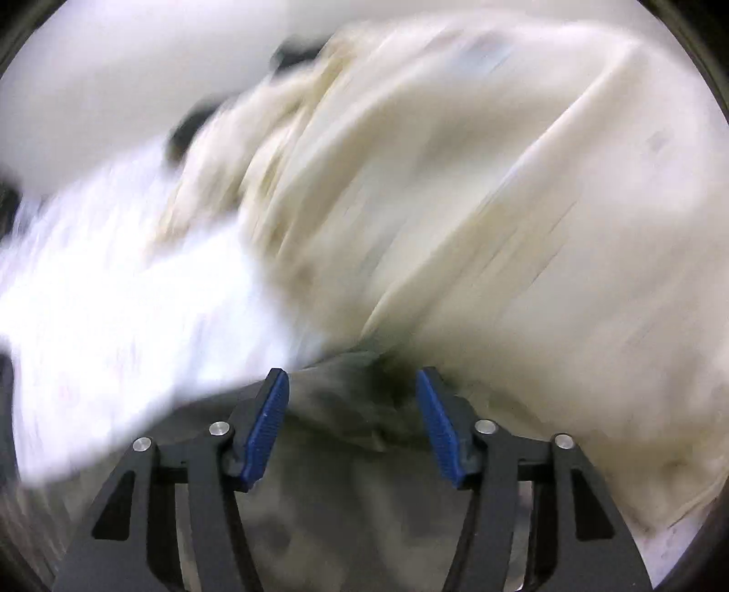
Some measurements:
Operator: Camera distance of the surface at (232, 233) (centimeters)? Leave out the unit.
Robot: 32
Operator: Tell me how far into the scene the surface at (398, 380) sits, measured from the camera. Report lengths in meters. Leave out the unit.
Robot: 0.19
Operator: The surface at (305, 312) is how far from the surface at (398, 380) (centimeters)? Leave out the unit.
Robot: 10
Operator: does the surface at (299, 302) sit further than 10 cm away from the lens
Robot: Yes
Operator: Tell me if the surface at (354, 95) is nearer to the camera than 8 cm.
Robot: No
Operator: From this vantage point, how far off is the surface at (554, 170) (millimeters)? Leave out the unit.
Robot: 95
